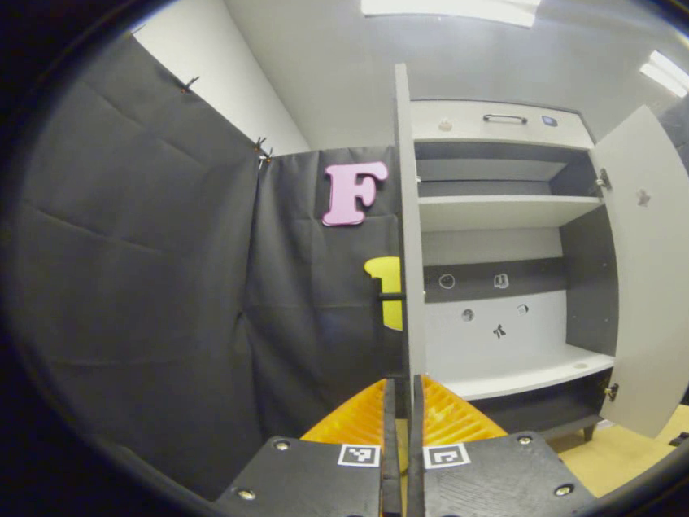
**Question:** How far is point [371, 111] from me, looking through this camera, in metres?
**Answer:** 2.122 metres.

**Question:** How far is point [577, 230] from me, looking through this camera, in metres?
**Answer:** 0.536 metres.

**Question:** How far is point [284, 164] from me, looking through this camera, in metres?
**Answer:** 1.151 metres.

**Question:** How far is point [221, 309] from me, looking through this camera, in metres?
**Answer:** 1.000 metres.

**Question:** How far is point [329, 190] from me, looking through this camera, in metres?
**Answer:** 1.069 metres.

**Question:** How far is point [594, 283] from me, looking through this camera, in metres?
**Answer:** 0.463 metres.

